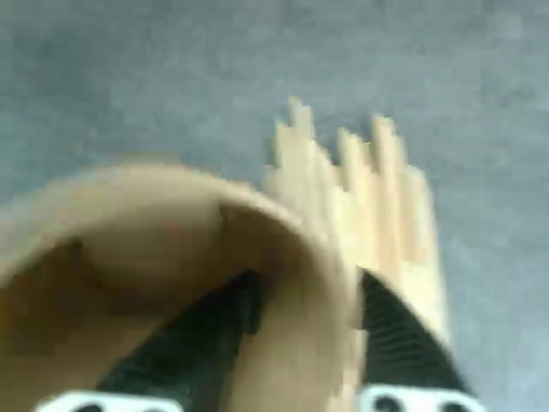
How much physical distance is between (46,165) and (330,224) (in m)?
0.121

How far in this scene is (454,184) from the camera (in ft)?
0.492

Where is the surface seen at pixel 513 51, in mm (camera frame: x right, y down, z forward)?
(89, -60, 151)

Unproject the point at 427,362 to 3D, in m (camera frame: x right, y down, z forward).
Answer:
(0.033, 0.036, 0.089)

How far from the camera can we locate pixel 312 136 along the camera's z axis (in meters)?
0.154

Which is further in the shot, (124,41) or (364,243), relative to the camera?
(124,41)

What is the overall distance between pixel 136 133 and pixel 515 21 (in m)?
0.158

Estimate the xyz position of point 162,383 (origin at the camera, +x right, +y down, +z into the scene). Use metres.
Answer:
(-0.025, 0.037, 0.081)

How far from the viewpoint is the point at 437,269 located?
0.148 meters

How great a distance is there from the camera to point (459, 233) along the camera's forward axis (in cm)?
14.9

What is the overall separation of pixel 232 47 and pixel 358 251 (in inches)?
3.83

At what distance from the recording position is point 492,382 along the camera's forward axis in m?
0.146

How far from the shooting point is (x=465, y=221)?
0.149 metres

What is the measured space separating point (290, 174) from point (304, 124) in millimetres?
21

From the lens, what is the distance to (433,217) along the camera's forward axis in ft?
0.491

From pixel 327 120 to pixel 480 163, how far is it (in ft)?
0.201

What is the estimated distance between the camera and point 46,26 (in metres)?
0.167

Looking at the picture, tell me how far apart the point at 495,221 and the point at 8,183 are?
198 mm

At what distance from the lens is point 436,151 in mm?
151
